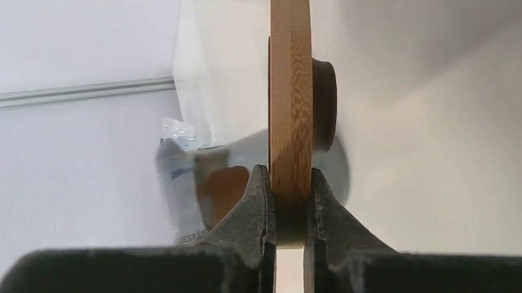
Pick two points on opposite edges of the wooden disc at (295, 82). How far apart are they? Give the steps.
Real size ~ 1.3 cm
Opposite edges: (269, 82), (312, 82)
Size in the image = 312 - 269 = 43 px
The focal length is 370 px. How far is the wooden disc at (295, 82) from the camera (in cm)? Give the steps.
Depth = focal length * real size / size in the image = 370 * 1.3 / 43 = 11.2 cm
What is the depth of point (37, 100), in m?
0.930
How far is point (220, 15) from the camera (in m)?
0.524
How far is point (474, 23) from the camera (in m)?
0.166
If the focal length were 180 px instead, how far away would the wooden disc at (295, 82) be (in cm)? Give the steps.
Depth = focal length * real size / size in the image = 180 * 1.3 / 43 = 5.4 cm
